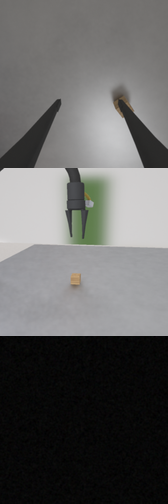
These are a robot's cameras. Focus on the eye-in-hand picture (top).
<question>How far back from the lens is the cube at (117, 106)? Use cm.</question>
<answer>29.9cm</answer>
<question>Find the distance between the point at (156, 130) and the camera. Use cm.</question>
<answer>35.9cm</answer>
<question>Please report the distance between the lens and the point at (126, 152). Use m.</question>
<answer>0.392m</answer>
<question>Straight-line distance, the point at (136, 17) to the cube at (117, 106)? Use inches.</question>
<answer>8.1in</answer>
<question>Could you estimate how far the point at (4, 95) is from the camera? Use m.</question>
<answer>0.331m</answer>
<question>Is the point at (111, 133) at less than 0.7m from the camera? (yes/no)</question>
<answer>yes</answer>
